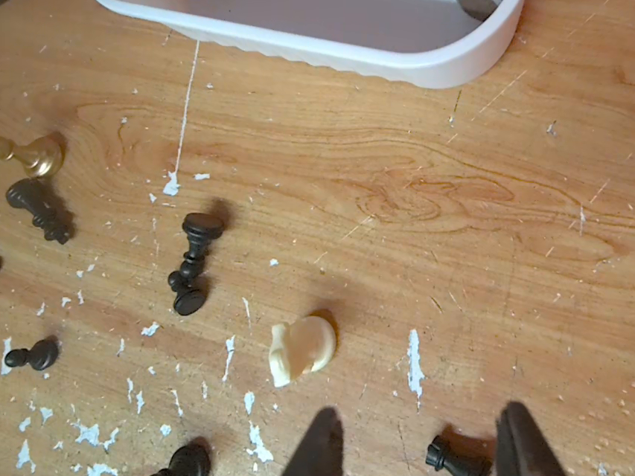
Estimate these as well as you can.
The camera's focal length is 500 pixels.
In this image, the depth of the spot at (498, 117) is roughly 24 centimetres.
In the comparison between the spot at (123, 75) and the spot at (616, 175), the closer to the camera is the spot at (616, 175).
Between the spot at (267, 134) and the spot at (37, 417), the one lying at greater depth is the spot at (37, 417).
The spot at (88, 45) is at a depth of 37 centimetres.
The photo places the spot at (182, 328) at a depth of 31 centimetres.
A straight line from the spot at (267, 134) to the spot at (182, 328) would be 11 centimetres long.
